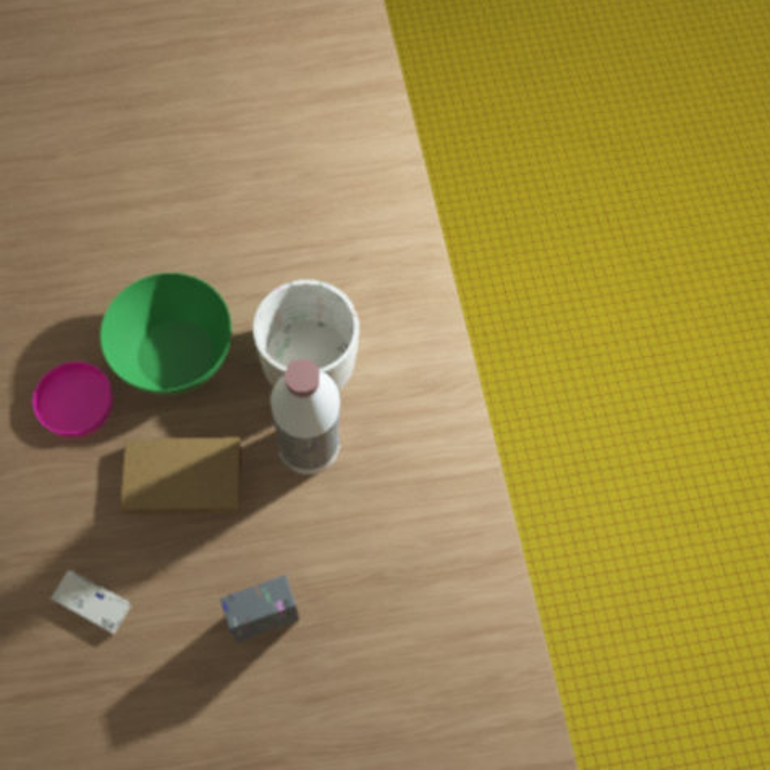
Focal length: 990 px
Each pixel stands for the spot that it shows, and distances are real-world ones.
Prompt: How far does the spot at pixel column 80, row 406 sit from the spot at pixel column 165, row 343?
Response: 11.0cm

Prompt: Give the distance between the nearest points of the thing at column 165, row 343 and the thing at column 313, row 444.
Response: 7.8cm

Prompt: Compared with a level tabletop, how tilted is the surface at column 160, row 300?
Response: 62°

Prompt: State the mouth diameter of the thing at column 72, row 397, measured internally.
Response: 7.7cm

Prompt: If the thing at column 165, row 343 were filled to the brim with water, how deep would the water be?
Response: 5.6cm

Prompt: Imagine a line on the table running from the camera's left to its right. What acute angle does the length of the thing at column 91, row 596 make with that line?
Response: 26°

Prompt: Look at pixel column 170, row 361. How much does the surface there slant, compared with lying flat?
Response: 0°

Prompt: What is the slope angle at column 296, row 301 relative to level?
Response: 88°

